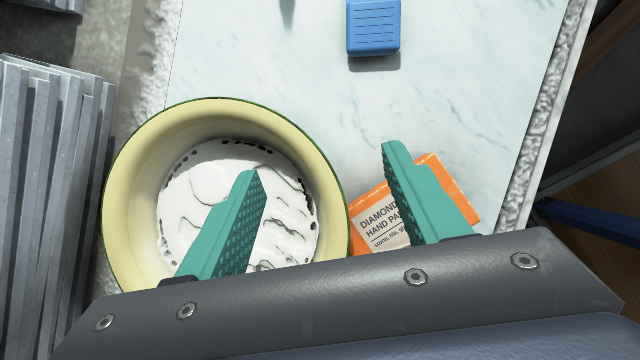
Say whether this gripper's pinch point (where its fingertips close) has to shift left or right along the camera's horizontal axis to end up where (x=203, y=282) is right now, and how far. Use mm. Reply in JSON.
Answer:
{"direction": "left", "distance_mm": 29}

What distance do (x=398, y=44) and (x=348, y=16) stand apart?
0.04 meters

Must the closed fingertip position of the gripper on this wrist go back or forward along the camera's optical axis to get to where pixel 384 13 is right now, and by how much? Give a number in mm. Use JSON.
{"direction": "forward", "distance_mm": 62}

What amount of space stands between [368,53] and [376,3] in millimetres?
36

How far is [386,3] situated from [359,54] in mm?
40

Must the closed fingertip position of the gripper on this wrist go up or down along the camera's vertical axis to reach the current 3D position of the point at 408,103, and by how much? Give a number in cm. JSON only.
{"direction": "up", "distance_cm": 5.8}

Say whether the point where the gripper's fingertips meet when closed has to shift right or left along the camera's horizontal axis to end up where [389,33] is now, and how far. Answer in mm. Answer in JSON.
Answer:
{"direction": "right", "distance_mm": 53}

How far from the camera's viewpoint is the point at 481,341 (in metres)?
0.04

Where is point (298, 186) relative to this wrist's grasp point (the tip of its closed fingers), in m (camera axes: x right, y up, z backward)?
(-0.017, -0.010, -0.068)

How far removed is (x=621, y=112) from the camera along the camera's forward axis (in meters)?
0.88

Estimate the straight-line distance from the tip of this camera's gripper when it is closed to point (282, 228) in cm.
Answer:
9.5

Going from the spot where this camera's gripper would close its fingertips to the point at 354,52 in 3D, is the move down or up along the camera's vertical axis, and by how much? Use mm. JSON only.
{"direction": "up", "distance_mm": 96}

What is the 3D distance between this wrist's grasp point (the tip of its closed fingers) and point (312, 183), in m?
0.06

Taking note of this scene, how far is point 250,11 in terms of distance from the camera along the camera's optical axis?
0.24 meters

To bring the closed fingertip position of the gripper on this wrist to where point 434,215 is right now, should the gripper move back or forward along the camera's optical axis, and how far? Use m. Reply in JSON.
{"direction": "back", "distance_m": 0.064}

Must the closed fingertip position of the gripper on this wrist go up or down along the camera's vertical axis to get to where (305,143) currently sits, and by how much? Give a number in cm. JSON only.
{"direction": "up", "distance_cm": 2.0}

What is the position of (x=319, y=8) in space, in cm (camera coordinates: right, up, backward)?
(0.0, 14.2, -23.4)

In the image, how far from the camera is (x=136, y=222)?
0.23 m

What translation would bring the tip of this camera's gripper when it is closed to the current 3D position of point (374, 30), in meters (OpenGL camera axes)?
(0.041, 0.111, -0.064)

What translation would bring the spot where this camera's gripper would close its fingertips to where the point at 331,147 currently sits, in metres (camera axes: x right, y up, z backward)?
(0.009, 0.023, -0.089)
